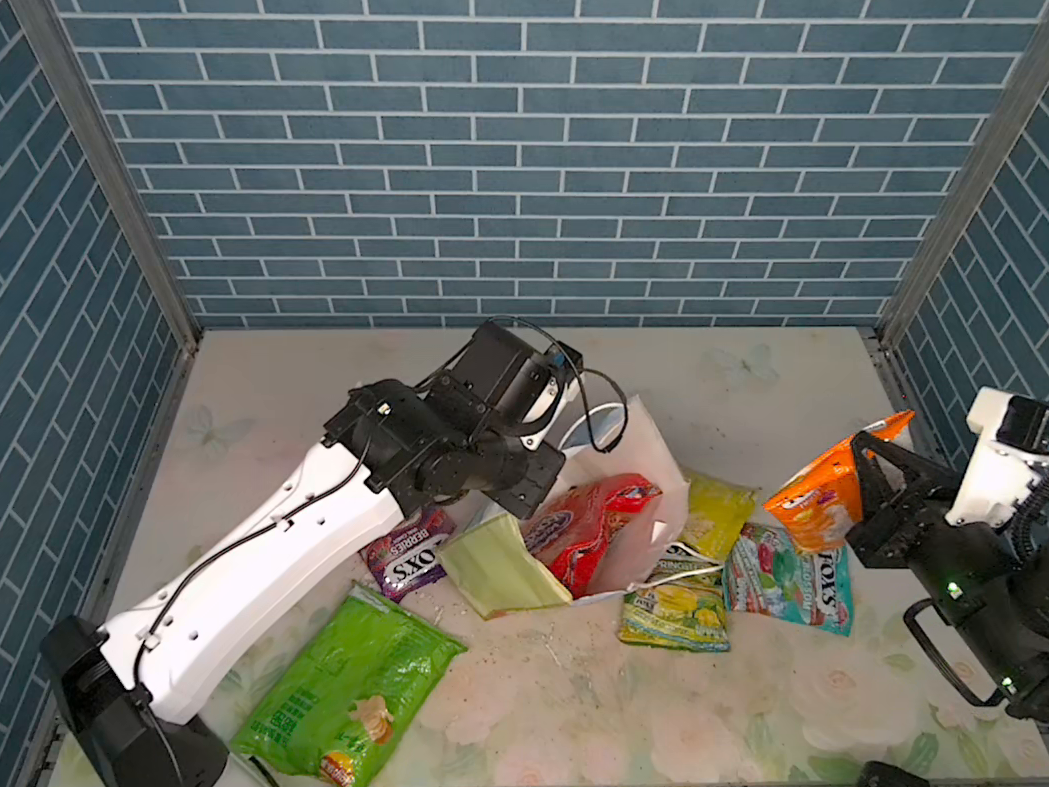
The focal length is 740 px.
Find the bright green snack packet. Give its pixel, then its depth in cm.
(335, 712), 80.4 cm
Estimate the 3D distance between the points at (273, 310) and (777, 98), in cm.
83.9
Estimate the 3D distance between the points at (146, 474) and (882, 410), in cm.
113.6
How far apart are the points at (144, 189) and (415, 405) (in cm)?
78.8
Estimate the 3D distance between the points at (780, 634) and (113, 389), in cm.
96.0
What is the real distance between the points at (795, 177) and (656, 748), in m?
0.78
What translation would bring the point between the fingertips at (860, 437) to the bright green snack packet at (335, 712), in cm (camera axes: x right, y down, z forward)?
-46.4, 31.3, 23.2
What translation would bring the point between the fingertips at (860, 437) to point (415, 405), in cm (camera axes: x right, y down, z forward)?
-33.6, -2.6, -7.9
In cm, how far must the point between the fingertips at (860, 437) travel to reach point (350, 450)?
38.8
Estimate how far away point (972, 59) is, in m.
0.92
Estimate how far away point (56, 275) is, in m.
0.92
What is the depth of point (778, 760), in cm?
82.1
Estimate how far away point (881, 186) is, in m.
1.07
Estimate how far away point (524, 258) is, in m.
1.16
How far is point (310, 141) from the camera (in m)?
1.00
